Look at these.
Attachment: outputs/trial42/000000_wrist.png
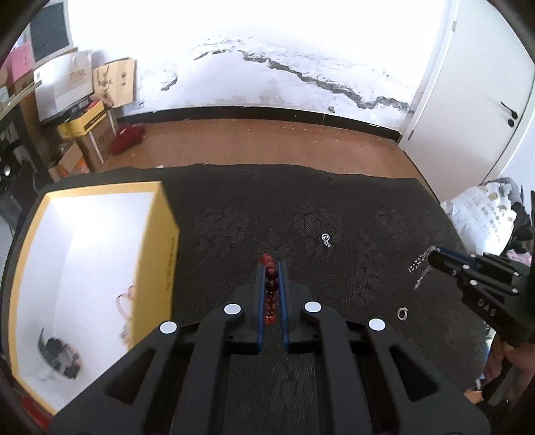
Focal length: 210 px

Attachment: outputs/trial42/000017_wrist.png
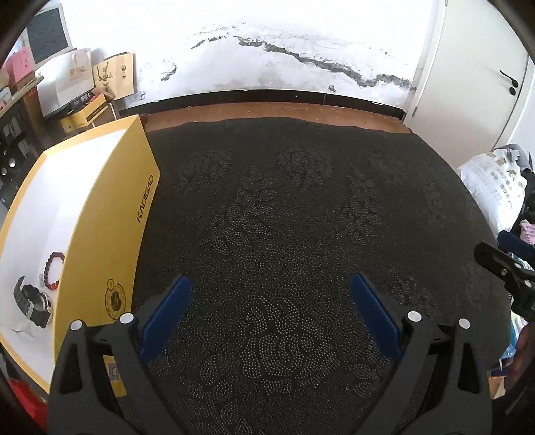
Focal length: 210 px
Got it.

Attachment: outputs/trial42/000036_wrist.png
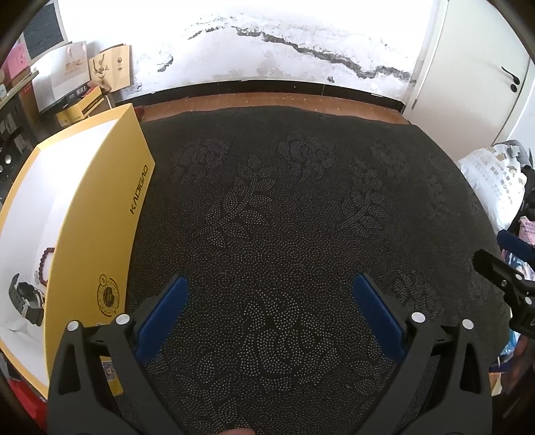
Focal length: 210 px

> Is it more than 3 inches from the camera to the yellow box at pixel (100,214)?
Yep.
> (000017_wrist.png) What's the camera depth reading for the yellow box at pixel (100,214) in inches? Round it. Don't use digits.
Five inches.
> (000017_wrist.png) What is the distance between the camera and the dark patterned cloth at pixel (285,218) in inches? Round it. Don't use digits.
Ten inches.
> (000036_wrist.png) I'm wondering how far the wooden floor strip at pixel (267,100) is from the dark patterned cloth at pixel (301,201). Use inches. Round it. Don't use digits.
Fifty inches.
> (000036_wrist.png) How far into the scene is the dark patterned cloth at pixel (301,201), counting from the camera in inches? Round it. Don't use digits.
Ten inches.
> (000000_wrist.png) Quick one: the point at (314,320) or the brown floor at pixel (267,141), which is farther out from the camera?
The brown floor at pixel (267,141).
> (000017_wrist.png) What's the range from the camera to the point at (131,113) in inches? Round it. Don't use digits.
Forty-nine inches.
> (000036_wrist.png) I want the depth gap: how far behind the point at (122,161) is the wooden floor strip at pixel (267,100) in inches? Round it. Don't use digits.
Forty-three inches.
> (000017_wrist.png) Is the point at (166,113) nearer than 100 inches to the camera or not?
Yep.
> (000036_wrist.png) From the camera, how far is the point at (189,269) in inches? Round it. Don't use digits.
Eight inches.
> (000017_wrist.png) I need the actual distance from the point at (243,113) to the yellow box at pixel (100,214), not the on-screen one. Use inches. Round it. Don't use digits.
Fifty-two inches.
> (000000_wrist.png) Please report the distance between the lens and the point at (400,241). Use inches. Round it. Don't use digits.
Thirteen inches.
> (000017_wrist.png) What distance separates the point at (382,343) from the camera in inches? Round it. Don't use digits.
Three inches.
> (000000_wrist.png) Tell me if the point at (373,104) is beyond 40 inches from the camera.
Yep.
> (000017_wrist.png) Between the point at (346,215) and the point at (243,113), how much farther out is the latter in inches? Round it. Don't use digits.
Forty inches.
